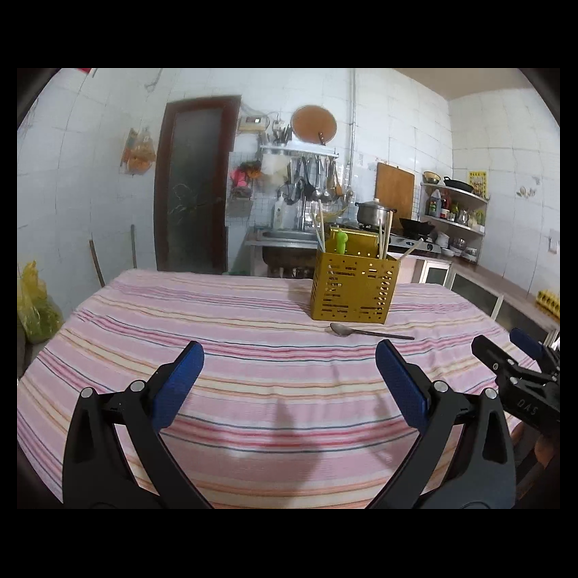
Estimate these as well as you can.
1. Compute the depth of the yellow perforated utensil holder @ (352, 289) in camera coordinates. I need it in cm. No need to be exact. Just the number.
37
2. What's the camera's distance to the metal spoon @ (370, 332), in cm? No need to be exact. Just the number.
34
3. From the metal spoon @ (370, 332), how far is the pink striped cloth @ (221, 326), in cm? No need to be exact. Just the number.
26
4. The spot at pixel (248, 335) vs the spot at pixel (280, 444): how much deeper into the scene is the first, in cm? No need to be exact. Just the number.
16
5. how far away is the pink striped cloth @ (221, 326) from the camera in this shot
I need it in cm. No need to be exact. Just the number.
33
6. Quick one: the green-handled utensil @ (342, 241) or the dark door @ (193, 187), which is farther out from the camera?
dark door
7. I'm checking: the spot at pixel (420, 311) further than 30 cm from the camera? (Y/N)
Y
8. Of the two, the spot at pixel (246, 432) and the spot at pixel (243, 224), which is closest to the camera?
spot at pixel (246, 432)
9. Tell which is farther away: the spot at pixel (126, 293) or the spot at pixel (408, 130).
spot at pixel (408, 130)
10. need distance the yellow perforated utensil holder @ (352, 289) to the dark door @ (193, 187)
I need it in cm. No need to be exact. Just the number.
156
